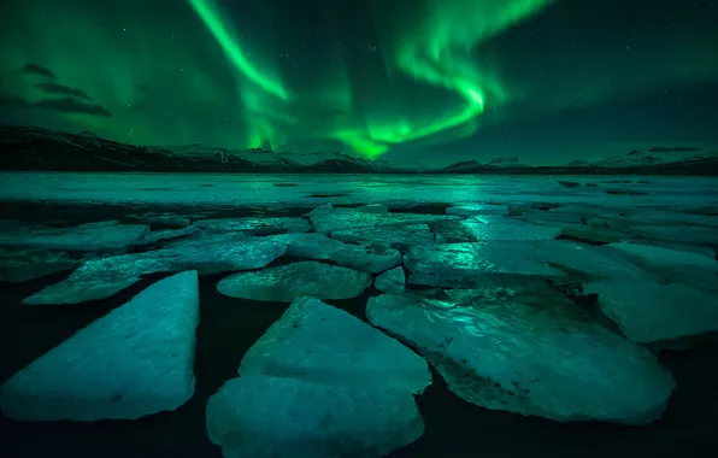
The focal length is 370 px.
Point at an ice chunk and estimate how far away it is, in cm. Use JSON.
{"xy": [528, 352], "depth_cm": 155.2}
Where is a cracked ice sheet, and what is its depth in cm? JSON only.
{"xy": [153, 263], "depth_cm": 258.1}
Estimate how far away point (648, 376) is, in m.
1.425
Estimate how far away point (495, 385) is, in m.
1.409
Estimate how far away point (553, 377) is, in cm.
142.2
